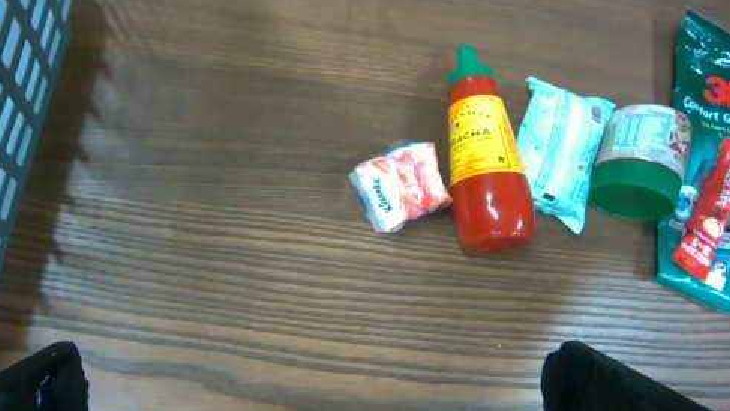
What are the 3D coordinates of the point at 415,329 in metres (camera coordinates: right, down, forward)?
(0.040, 0.098, 0.394)

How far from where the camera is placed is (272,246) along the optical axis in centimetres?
37.7

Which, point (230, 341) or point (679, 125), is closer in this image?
point (230, 341)

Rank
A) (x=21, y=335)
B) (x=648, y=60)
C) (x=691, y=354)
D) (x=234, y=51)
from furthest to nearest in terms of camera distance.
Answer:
(x=648, y=60) > (x=691, y=354) > (x=234, y=51) > (x=21, y=335)

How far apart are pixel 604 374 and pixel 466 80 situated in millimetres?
361

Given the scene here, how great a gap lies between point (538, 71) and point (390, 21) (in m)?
0.152

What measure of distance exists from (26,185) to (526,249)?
406 millimetres

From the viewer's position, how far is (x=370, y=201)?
0.378 meters

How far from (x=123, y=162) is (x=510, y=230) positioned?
0.298 m

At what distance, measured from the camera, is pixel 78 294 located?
0.332 m

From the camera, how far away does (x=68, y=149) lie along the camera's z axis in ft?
1.148

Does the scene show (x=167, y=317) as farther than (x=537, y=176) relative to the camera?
No

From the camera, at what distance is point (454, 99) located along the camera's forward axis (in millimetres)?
419

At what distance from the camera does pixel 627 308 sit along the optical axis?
0.450 meters

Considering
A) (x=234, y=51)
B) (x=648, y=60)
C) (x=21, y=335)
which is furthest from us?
(x=648, y=60)

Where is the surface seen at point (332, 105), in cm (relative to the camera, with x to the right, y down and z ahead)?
(-2.9, -8.6, 41.6)

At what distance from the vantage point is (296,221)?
386mm

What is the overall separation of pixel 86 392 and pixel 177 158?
304mm

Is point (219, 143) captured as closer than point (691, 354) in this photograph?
Yes

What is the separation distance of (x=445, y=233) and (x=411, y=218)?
0.045 metres

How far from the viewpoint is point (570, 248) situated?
44.8cm

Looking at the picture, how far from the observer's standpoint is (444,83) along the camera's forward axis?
451 mm

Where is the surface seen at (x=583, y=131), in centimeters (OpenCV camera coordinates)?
(19.2, -6.6, 44.4)
